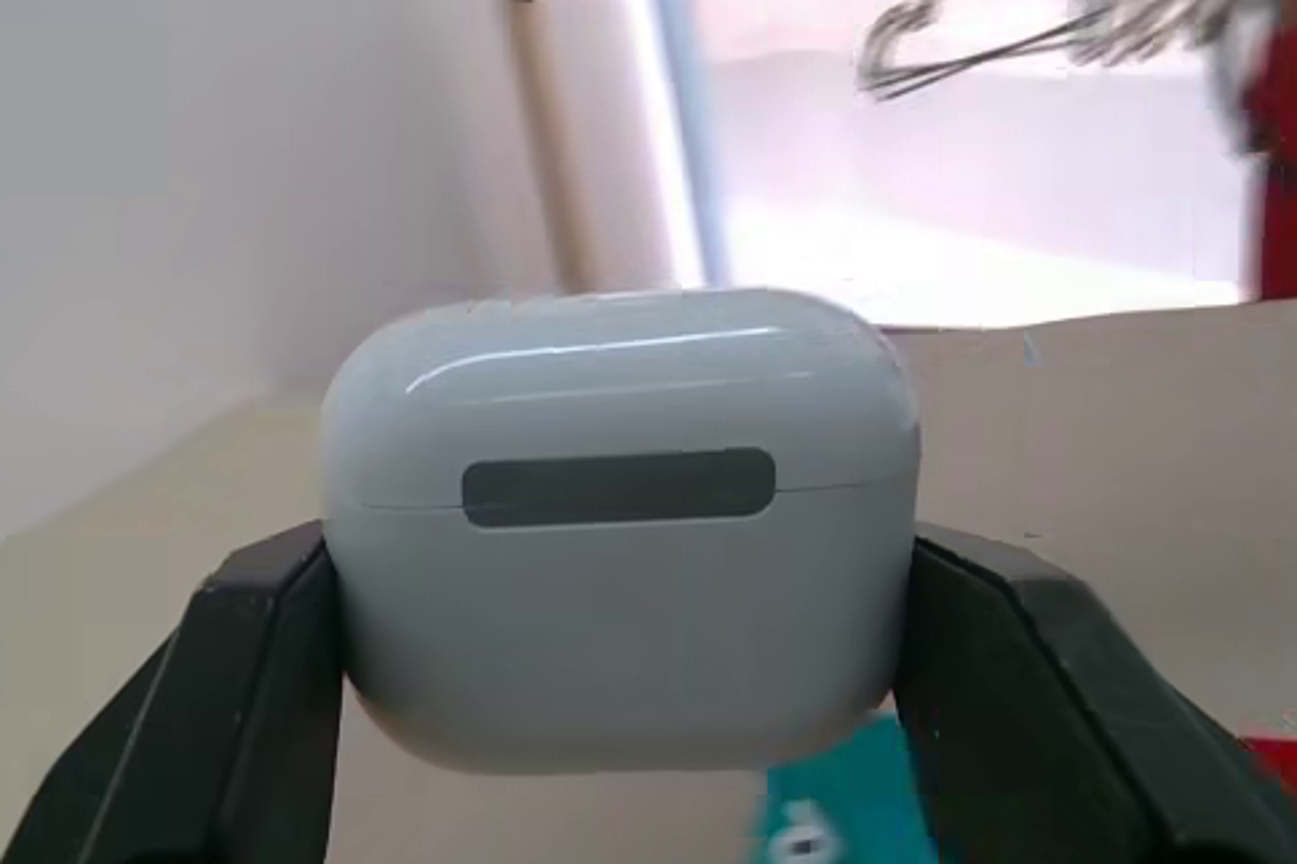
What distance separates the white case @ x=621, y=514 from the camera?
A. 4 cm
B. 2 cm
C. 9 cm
C
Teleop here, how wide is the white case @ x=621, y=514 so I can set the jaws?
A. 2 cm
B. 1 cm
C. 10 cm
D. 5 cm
D
